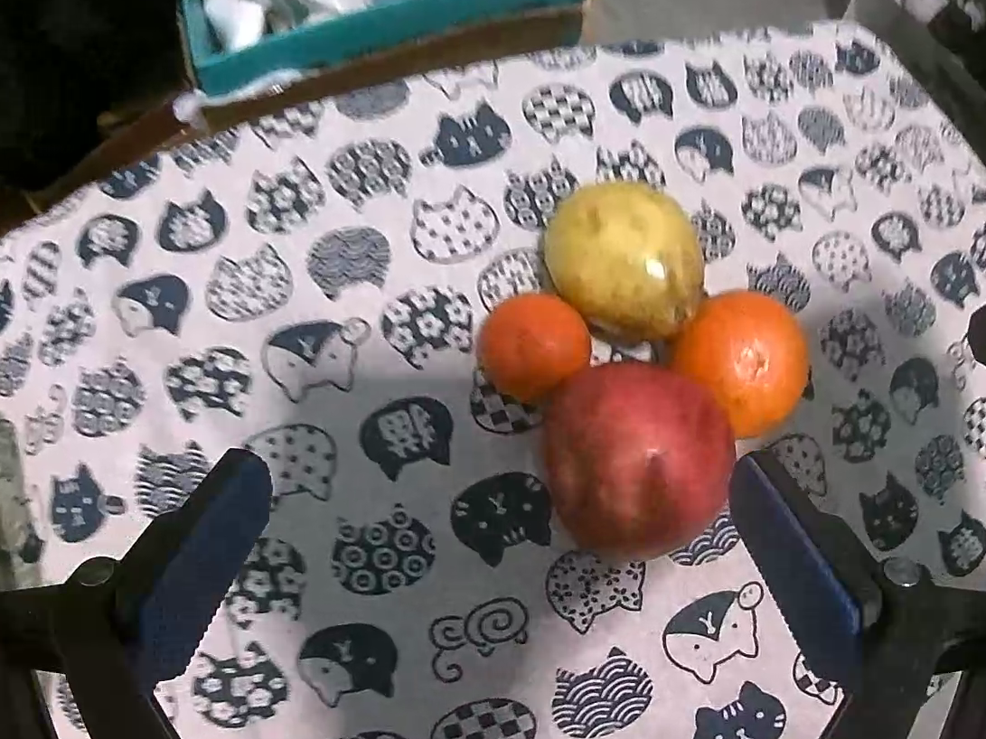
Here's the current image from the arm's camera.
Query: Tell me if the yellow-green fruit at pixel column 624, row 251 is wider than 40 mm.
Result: yes
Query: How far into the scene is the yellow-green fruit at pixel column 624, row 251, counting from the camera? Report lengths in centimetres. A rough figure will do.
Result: roughly 20 cm
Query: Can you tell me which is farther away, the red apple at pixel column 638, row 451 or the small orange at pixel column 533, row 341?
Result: the small orange
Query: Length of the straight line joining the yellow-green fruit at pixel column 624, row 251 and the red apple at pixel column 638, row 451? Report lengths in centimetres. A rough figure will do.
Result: roughly 8 cm
